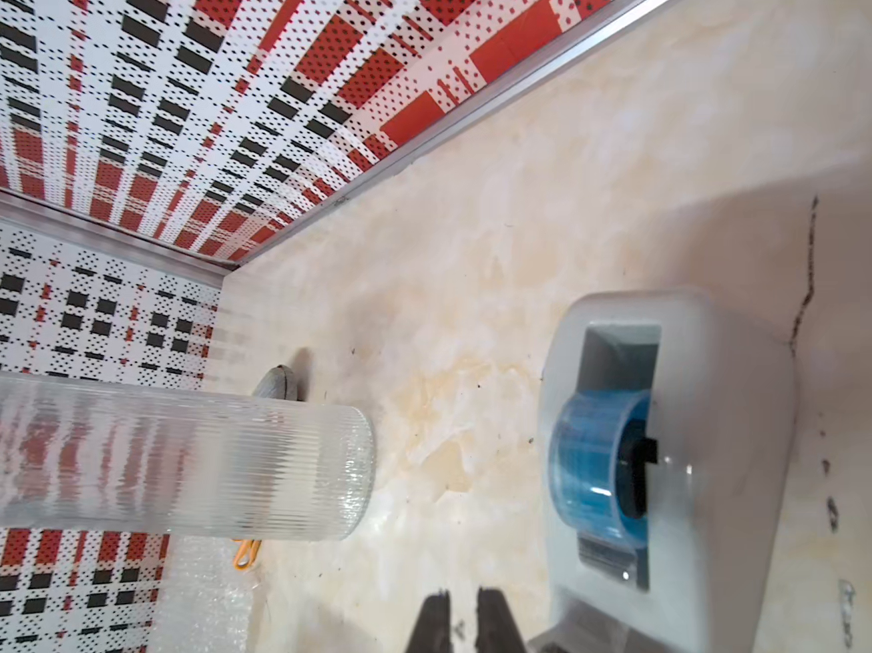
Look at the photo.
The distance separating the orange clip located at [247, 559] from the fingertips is 39.6 cm.
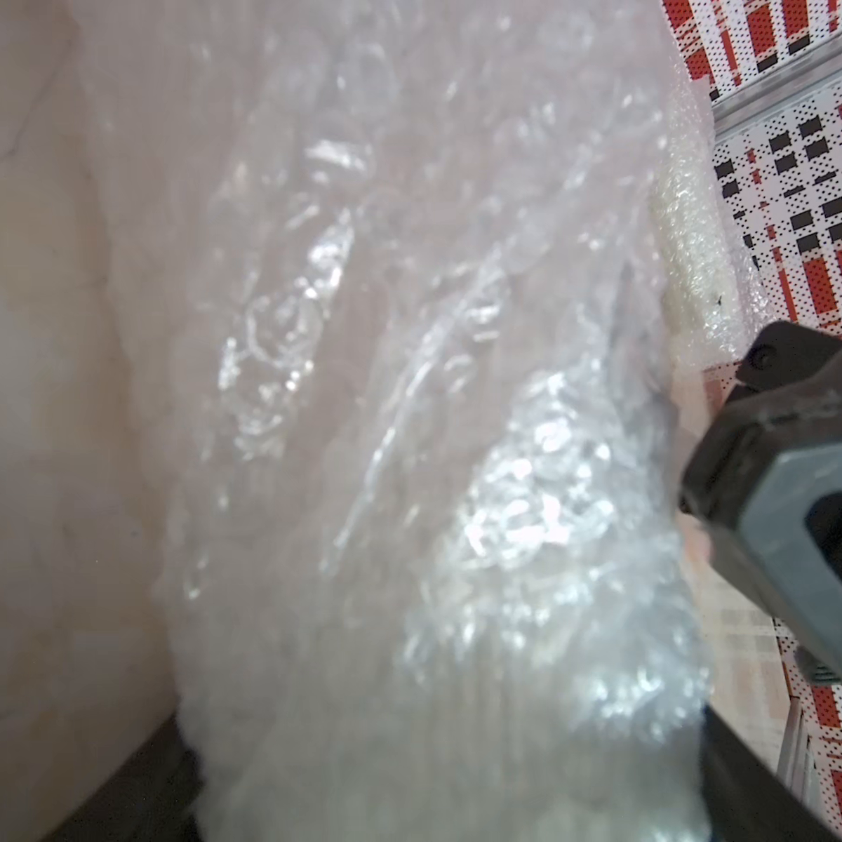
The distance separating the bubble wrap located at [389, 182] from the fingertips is 8.6 cm.
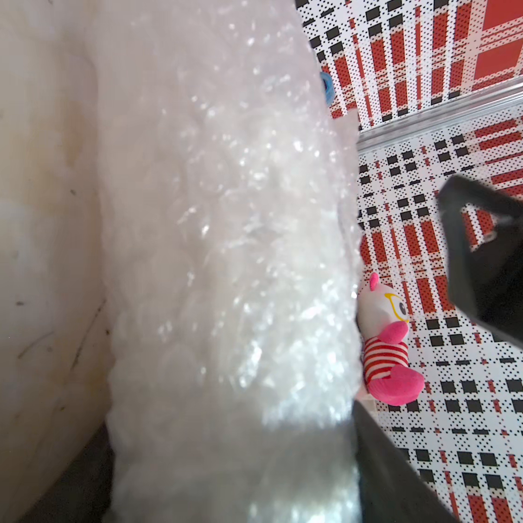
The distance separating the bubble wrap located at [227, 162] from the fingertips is 7.3 cm.
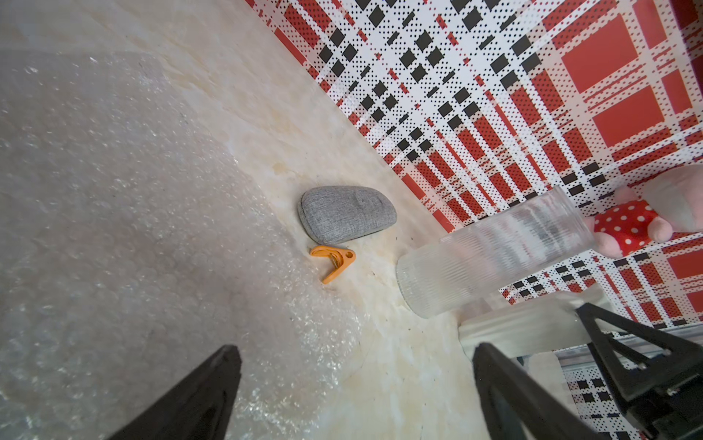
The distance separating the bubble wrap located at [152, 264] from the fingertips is 14.0 cm.
